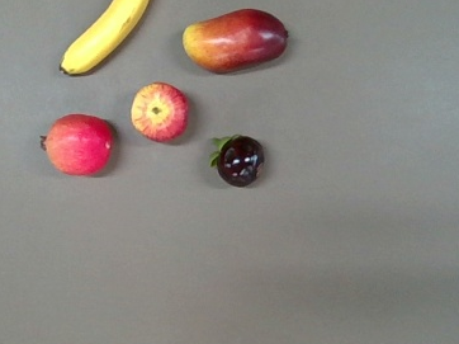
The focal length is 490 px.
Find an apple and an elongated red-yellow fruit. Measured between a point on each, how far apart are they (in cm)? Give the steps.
Apple: at (159, 112), depth ≈ 56.8 cm
Elongated red-yellow fruit: at (244, 38), depth ≈ 55.9 cm
Difference across the image ≈ 12.7 cm
Depth difference = 56.8 - 55.9 = 0.9 cm
Distance = √(difference across the image² + depth difference²) = √(12.7² + 0.9²) = 12.7 cm
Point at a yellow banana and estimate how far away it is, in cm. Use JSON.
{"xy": [122, 15], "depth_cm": 58.5}
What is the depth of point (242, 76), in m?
0.619
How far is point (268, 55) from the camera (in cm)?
57.3
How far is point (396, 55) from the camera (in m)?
0.602
